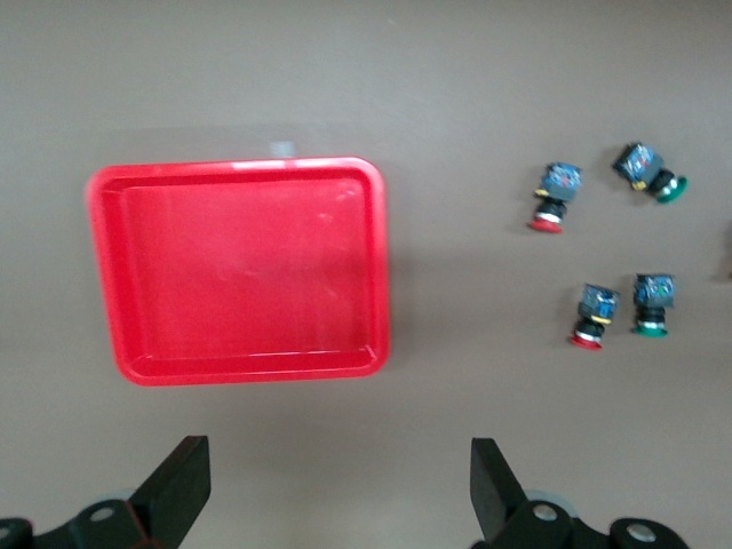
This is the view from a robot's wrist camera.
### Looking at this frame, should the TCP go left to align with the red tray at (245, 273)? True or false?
true

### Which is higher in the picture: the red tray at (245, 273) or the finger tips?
The red tray at (245, 273) is higher in the picture.

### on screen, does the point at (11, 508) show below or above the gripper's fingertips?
The point at (11, 508) appears below the gripper's fingertips in the photo.

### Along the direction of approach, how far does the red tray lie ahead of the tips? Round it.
38 cm more.

